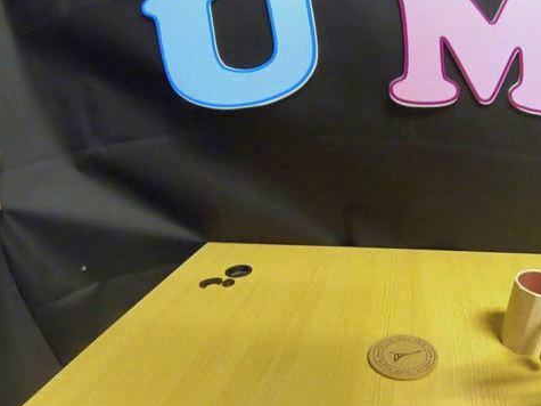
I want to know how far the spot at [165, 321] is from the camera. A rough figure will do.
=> Around 48 cm
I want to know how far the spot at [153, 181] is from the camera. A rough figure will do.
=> Around 70 cm
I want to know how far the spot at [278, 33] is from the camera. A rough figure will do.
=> Around 55 cm
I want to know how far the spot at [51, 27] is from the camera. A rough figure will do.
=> Around 61 cm
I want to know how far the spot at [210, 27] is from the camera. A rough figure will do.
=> Around 57 cm
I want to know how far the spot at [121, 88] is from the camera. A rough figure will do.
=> Around 64 cm
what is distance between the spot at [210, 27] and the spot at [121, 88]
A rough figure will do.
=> Around 21 cm
